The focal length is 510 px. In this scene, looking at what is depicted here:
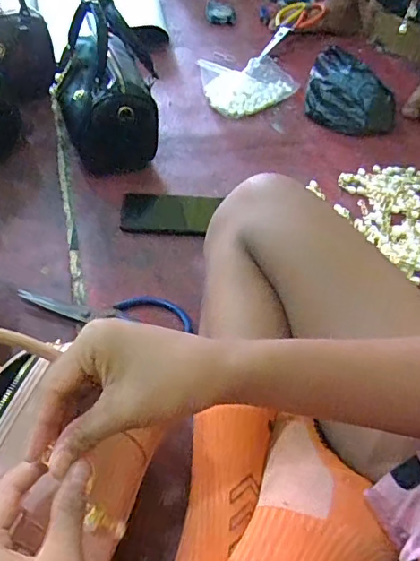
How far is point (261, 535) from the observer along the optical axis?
0.42 metres

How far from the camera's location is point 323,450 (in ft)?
1.54

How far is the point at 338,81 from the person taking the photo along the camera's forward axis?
1.00 m

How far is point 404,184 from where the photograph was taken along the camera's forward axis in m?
0.89

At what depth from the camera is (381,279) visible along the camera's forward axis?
1.761 ft

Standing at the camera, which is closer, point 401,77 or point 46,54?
point 46,54

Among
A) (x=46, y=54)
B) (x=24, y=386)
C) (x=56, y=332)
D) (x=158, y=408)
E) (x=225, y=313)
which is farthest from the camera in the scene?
(x=46, y=54)

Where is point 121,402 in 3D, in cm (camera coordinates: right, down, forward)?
(-5.5, 7.5, 31.5)

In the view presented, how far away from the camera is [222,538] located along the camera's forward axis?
441mm

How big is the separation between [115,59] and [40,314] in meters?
0.43

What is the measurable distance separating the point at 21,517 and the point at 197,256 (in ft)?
1.42

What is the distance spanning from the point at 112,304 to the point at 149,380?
1.176 feet

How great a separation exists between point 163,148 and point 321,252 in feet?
1.46

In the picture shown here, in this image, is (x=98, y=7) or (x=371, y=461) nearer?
(x=371, y=461)

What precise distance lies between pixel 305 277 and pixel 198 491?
0.23 meters

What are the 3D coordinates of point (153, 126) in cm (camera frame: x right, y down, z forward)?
(-8.9, -24.3, 77.7)

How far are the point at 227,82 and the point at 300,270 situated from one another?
590 millimetres

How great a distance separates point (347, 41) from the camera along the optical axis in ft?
4.14

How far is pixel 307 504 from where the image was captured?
1.413ft

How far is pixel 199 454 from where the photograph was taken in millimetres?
467

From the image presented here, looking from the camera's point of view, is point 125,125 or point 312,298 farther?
point 125,125

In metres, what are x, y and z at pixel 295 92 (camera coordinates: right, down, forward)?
(0.180, -0.399, 1.057)

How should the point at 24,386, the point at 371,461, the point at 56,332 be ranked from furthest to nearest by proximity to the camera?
the point at 56,332
the point at 371,461
the point at 24,386
